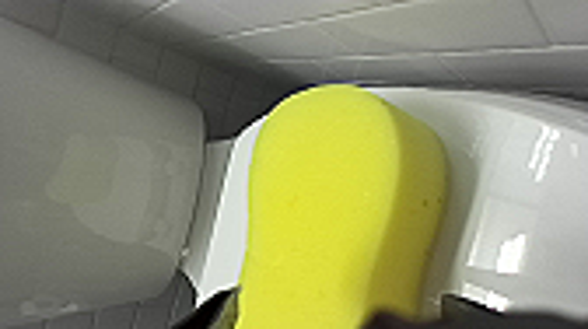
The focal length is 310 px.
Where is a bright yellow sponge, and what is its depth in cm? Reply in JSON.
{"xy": [348, 169], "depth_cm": 16.3}
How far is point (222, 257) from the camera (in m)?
0.374
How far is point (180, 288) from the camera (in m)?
0.703
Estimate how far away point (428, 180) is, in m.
0.165
